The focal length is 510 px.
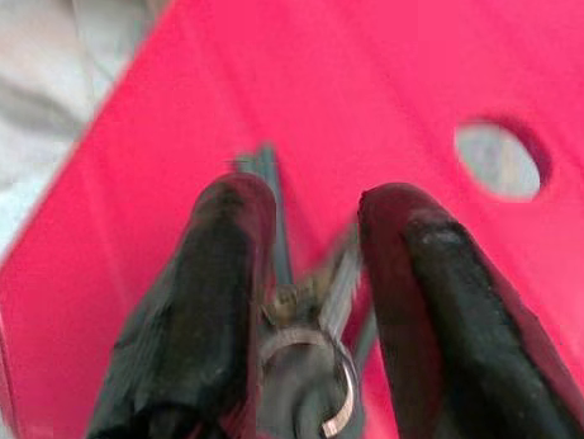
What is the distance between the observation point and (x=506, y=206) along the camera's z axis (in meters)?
0.15

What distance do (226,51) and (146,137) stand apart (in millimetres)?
42

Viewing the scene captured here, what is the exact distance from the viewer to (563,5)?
0.18m

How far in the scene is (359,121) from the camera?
0.17m

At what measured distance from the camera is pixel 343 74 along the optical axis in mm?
173

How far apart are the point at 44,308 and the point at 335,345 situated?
0.280 ft

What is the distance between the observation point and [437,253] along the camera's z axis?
0.07 m

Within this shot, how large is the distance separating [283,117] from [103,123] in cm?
5.9

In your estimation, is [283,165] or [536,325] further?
[283,165]

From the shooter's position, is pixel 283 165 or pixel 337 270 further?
pixel 283 165

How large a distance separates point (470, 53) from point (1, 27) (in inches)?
31.26

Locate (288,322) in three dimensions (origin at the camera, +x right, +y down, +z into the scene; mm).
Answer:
(-1, 25, 123)

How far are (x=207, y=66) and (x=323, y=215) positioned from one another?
2.67 inches

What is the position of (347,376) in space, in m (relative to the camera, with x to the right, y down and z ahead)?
(0.013, 0.036, 0.119)

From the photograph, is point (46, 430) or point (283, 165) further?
point (283, 165)

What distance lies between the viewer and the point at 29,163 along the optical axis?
660 millimetres

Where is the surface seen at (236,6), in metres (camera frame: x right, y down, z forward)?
(-0.020, -0.077, 0.185)

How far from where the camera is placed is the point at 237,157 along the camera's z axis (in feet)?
0.53

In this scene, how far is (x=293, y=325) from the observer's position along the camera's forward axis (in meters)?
0.12

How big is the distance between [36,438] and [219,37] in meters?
0.14

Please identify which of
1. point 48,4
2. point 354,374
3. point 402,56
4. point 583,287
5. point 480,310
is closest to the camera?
point 480,310

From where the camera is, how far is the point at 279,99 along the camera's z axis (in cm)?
16.9

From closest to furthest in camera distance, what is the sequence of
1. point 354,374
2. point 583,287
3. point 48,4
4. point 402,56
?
point 354,374
point 583,287
point 402,56
point 48,4
